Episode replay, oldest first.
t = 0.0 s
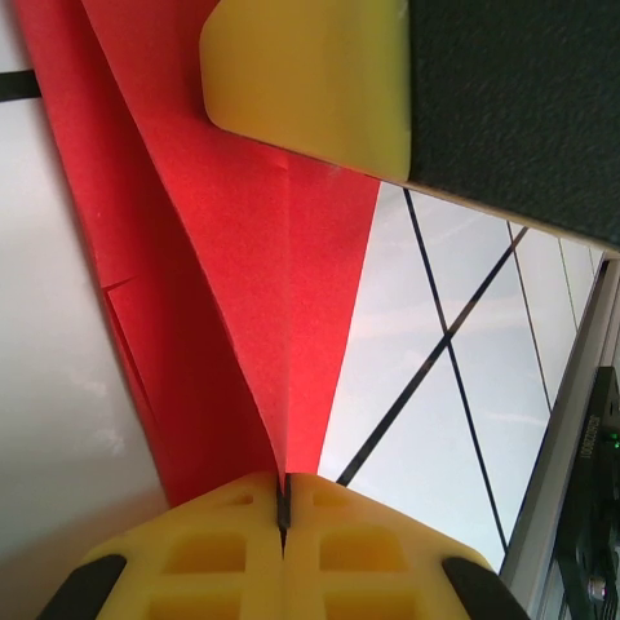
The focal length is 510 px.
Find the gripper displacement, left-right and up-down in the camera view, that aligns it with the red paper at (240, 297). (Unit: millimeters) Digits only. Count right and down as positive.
(-8, -32)
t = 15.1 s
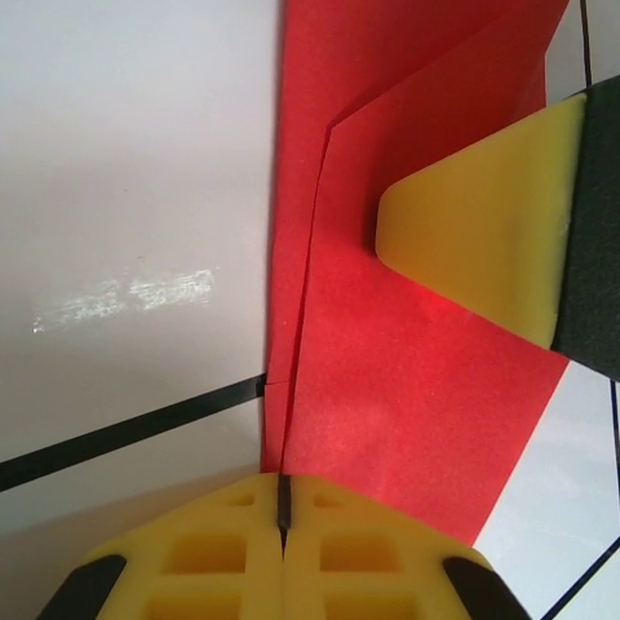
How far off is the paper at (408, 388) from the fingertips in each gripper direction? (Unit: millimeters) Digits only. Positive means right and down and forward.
(28, -6, 27)
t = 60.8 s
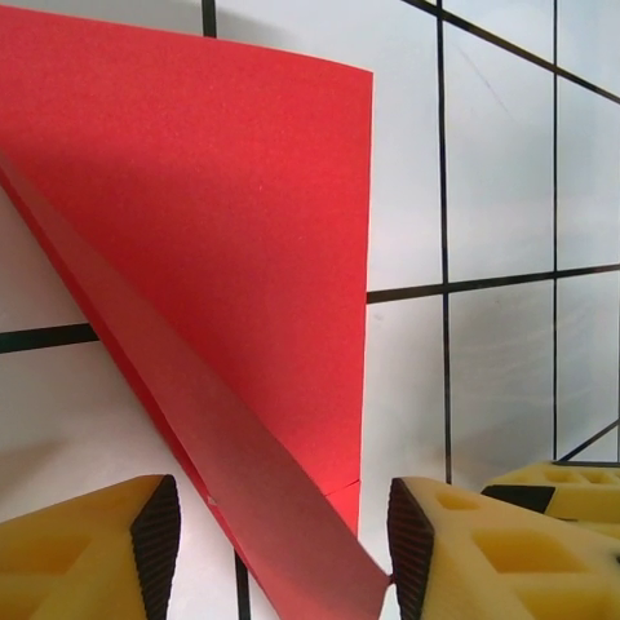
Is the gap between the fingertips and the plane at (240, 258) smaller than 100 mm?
yes
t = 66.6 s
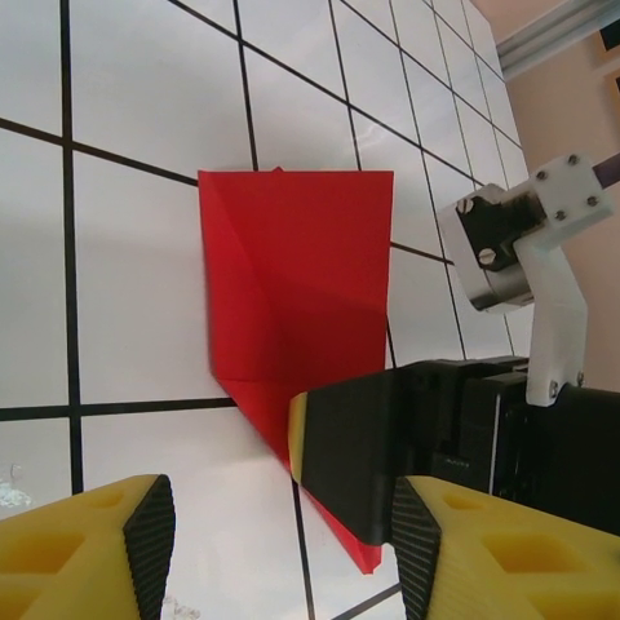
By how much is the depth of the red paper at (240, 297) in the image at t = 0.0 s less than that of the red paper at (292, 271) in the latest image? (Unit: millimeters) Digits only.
140
